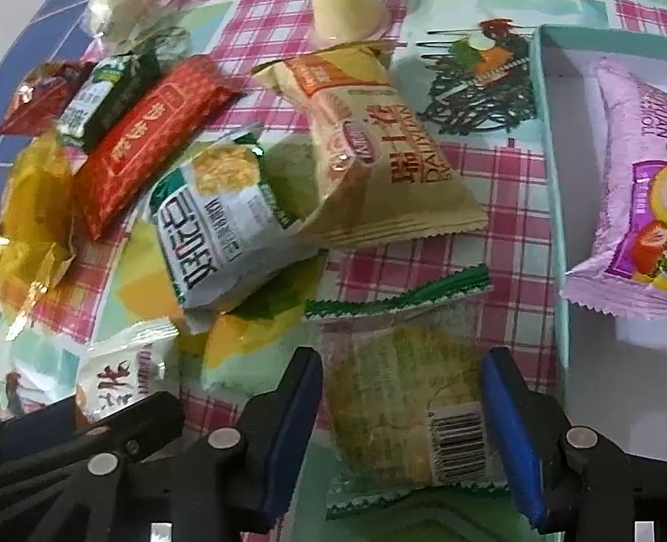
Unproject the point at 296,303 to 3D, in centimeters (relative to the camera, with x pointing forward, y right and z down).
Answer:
(16.7, -1.5, 1.3)

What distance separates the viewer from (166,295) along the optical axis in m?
0.19

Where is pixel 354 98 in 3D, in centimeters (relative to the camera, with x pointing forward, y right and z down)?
(14.2, 0.6, -6.1)

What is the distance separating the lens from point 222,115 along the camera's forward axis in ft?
0.70

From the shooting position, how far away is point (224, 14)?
0.25m

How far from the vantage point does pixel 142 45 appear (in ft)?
0.88

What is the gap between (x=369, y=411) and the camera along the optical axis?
122 mm

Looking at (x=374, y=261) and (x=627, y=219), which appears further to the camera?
(x=374, y=261)

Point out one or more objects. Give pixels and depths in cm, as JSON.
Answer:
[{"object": "jelly cup", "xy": [345, 4], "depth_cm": 18.6}, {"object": "beige packet", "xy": [383, 153], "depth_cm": 13.3}, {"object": "yellow-green cake", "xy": [410, 402], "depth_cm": 11.8}, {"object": "pink roll-cake packet", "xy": [659, 201], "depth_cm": 9.5}]

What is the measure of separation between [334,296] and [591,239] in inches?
3.97

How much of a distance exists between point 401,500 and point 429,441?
36 mm

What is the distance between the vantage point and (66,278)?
21.2 centimetres

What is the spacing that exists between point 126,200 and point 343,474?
0.568 ft

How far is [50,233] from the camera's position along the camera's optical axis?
0.628 ft

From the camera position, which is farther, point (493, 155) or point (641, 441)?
point (493, 155)

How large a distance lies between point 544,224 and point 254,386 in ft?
0.42

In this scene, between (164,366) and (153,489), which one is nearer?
(153,489)

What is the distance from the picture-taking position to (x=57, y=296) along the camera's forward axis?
8.25 inches
